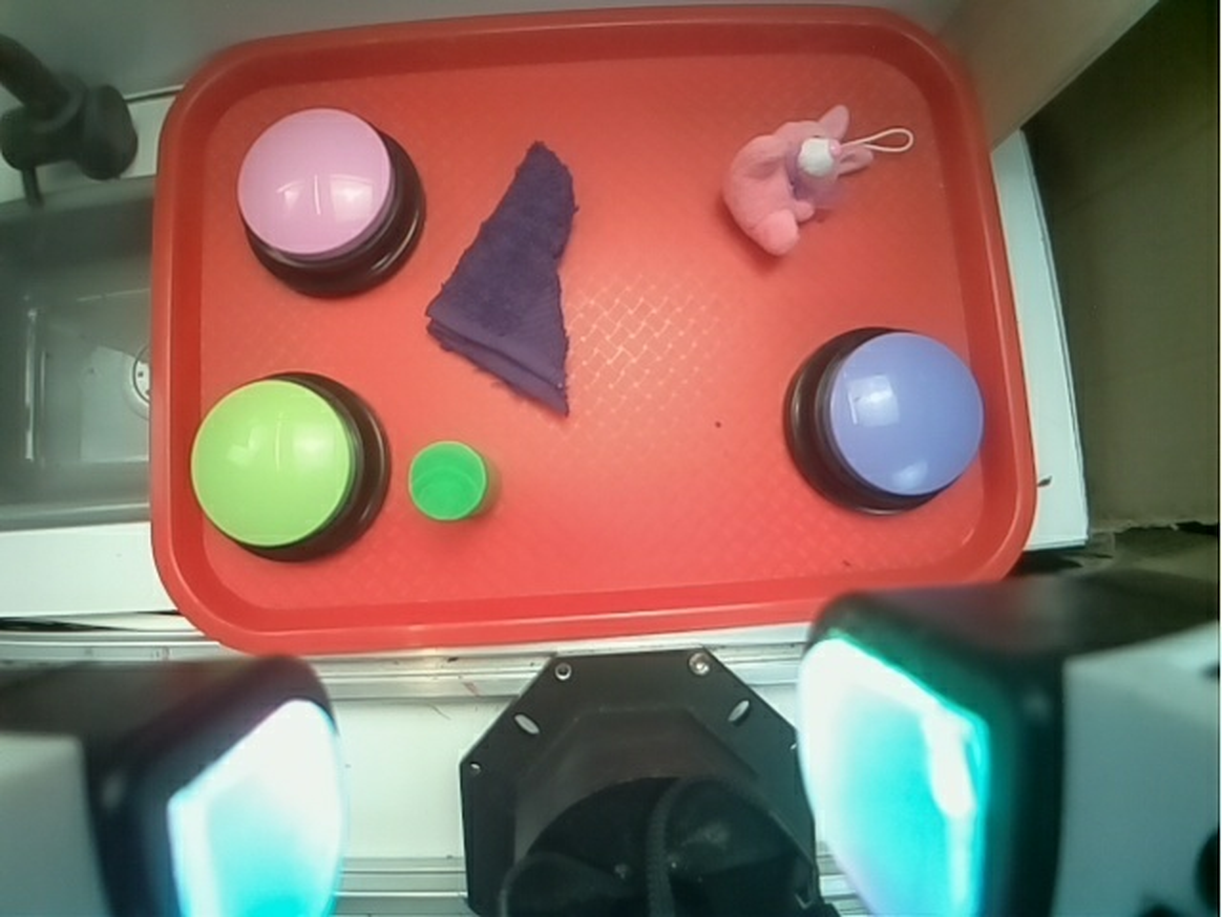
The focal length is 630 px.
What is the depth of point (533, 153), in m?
0.298
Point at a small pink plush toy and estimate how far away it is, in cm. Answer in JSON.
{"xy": [783, 176], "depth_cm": 28.1}
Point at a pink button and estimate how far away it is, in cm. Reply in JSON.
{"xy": [316, 180], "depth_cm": 27.2}
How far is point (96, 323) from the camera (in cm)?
29.6
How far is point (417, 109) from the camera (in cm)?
30.4
